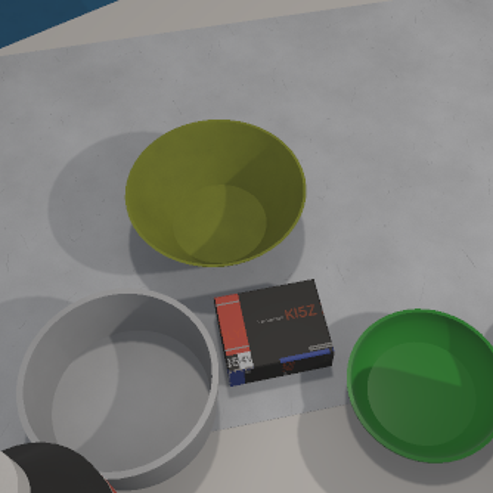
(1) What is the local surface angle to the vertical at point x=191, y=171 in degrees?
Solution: 32°
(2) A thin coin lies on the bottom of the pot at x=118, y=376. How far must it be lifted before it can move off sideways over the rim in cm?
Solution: 4.3 centimetres
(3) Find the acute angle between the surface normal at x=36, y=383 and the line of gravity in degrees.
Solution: 85°
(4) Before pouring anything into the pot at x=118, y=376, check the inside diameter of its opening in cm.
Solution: 10.3 centimetres
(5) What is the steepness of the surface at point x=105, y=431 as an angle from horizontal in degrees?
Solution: 0°
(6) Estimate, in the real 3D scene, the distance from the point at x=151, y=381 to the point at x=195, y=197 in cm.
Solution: 13.9 centimetres
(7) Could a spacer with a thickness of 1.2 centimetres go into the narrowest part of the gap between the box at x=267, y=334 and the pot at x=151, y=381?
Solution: nope
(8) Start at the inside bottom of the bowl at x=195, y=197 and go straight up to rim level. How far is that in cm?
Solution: 4.0 centimetres
